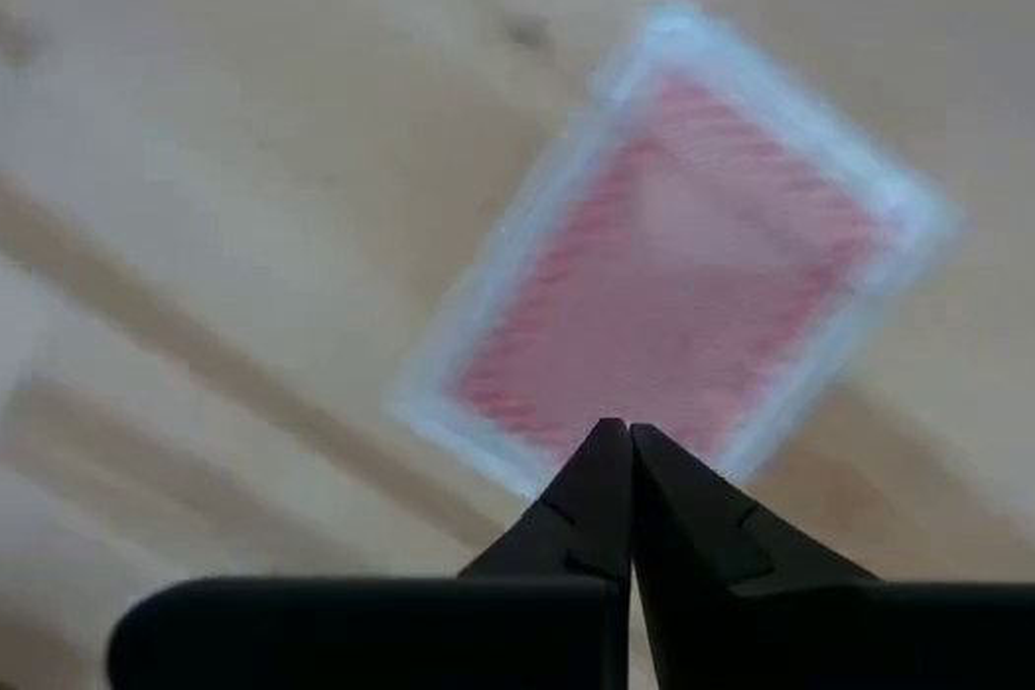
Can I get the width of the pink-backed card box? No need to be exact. ~10 cm
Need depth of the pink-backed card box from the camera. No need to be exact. ~13 cm
